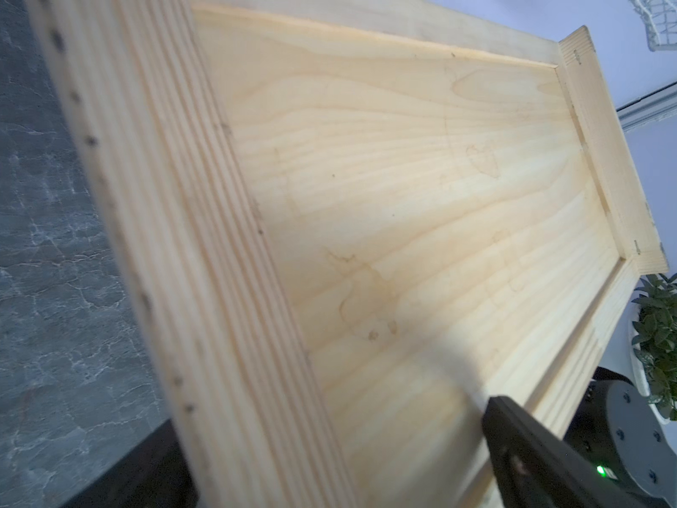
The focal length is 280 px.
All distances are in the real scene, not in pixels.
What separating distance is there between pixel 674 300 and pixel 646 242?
12.14 inches

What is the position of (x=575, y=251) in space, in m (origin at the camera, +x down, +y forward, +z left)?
(-0.001, 0.163, -0.138)

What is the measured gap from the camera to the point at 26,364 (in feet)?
0.63

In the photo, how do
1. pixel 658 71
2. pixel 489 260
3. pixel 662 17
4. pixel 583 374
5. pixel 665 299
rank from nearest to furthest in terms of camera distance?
pixel 489 260 < pixel 583 374 < pixel 662 17 < pixel 665 299 < pixel 658 71

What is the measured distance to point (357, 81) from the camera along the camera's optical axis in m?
0.09

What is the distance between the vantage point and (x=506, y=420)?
8.0 centimetres

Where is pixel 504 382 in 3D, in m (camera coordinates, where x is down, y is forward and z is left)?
(0.045, 0.107, -0.063)

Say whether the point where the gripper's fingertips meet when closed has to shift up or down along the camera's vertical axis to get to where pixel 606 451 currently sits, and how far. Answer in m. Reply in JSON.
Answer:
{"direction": "down", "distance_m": 0.048}

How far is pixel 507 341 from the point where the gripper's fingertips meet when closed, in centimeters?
7.0

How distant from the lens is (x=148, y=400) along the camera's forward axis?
0.719 feet

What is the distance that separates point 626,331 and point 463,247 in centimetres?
50.0

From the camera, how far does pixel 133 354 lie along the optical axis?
0.22 m

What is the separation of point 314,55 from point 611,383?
0.22 m

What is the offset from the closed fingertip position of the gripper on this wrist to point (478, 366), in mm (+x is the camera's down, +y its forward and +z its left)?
(-12, 6, -48)

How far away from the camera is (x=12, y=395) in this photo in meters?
0.19

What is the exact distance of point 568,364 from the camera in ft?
0.42

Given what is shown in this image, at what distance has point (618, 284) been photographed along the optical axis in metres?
0.19

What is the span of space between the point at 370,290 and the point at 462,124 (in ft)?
0.28

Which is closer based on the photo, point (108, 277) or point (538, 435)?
point (538, 435)

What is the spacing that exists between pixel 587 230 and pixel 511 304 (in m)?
0.12

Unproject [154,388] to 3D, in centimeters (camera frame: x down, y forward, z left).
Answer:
(9.6, 22.2, 14.1)

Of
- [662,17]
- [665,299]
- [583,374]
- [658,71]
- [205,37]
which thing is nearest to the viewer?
[205,37]

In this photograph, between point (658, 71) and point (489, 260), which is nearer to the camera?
point (489, 260)

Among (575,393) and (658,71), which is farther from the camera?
(658,71)

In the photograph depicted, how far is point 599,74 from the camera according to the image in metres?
0.20

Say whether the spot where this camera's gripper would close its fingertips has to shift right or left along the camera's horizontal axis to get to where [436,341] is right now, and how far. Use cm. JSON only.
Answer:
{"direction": "right", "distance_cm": 3.0}

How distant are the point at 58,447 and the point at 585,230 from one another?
0.37 metres
